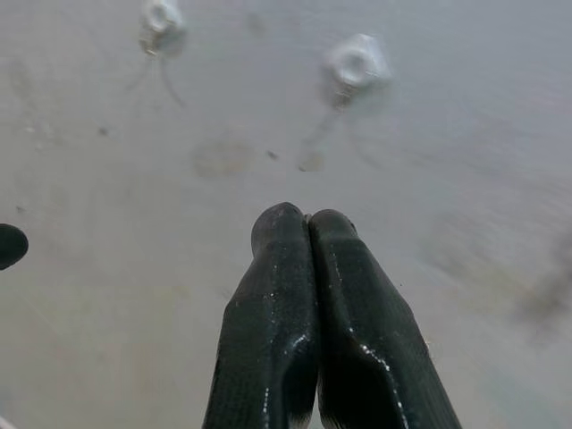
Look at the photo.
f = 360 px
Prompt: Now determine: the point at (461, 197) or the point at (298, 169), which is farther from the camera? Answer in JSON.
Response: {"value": "point at (298, 169)"}

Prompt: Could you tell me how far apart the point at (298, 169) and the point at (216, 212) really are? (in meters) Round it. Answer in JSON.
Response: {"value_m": 0.11}

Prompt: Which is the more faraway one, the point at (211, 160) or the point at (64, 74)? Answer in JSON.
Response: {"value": "point at (64, 74)"}

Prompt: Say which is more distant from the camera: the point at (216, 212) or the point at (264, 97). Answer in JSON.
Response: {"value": "point at (216, 212)"}

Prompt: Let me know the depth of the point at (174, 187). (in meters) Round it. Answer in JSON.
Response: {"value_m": 0.43}

